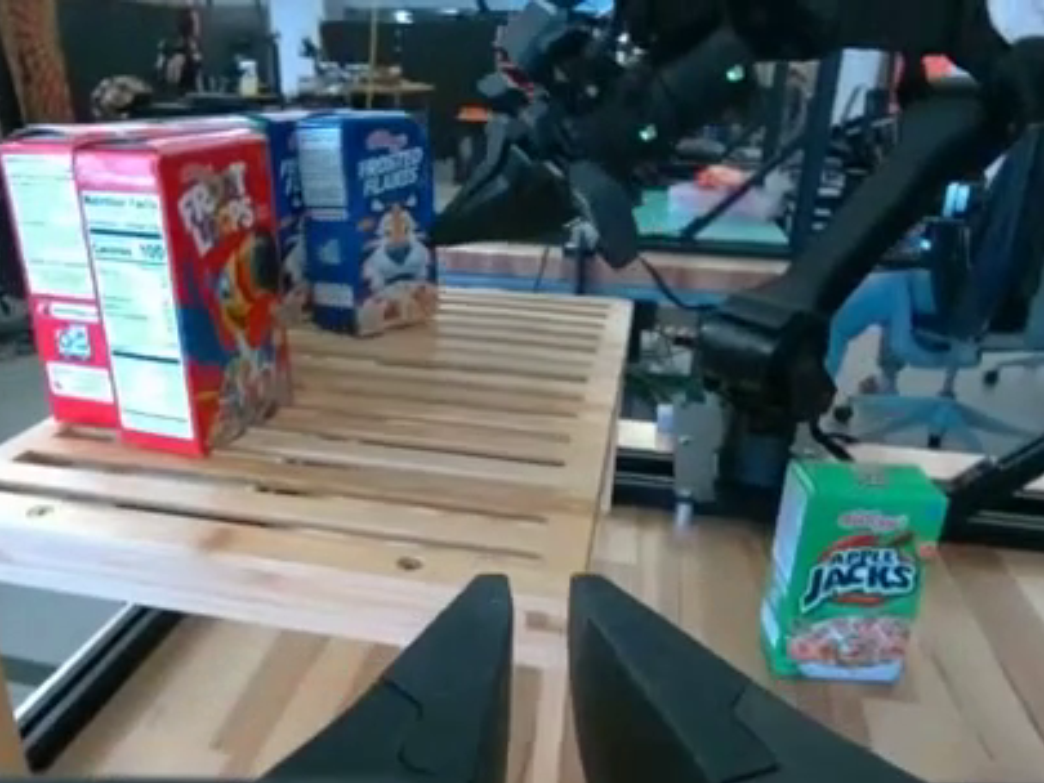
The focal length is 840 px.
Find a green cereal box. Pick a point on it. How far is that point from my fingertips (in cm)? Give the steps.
Where the fingertips would meet: pixel (550, 616), depth ≈ 11.0 cm
Green cereal box: pixel (859, 518), depth ≈ 44.3 cm
Ahead = object depth − fingertip depth = 44.3 − 11.0 = 33.3 cm
Right of the fingertips ≈ 19.6 cm
Down from the fingertips ≈ 0.7 cm
Total distance = √(ahead² + right² + down²) = √(33.3² + 19.6² + 0.7²) = 38.6 cm
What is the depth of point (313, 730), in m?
0.442
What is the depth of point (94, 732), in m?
0.433
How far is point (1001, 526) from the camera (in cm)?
62.5
